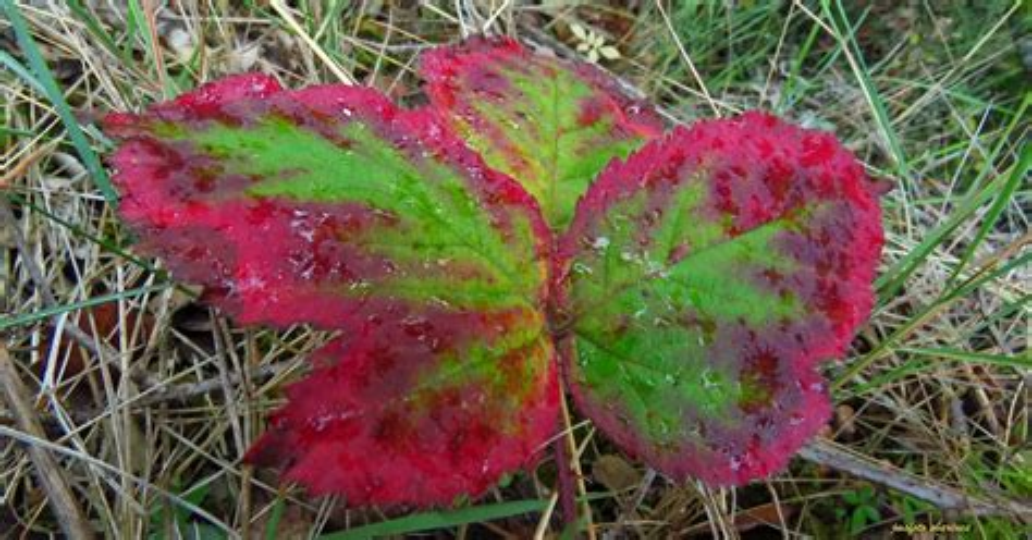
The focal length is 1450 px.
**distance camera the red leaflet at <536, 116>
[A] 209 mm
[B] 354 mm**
[A]

